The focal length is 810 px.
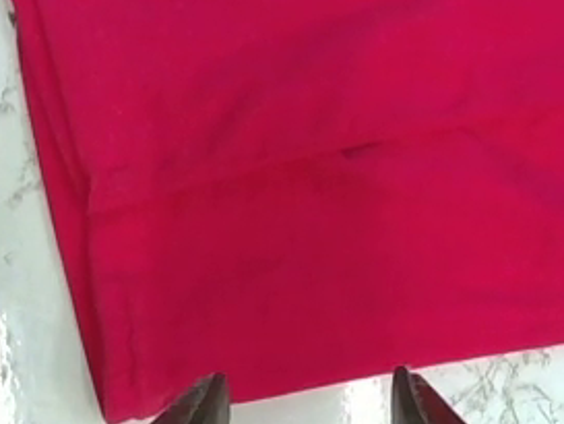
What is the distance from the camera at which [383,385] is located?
1.138ft

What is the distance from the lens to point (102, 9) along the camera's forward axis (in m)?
0.34

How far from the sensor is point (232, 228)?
335 mm

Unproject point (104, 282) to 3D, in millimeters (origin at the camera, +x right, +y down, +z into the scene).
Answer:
(-70, 28, 320)

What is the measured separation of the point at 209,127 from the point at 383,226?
8.4 centimetres

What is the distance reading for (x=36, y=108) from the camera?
1.078 feet

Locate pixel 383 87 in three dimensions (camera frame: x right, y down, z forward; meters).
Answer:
(0.044, -0.053, 0.354)

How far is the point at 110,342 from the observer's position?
316 millimetres

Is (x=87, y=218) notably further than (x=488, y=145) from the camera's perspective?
No

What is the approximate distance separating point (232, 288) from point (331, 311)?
0.142 ft

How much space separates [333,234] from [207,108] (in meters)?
0.07

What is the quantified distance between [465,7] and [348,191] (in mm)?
102

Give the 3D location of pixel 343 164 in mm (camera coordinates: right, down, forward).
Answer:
(27, -20, 347)

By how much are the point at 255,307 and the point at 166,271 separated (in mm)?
39

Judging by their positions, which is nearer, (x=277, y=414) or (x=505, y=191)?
(x=277, y=414)

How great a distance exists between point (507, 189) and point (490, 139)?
23 millimetres

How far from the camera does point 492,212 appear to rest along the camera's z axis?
35.9cm

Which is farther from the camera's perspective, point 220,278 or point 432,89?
point 432,89

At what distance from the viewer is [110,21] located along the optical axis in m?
0.34

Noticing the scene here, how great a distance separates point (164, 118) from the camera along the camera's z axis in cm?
33.1

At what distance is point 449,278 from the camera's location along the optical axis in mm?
352
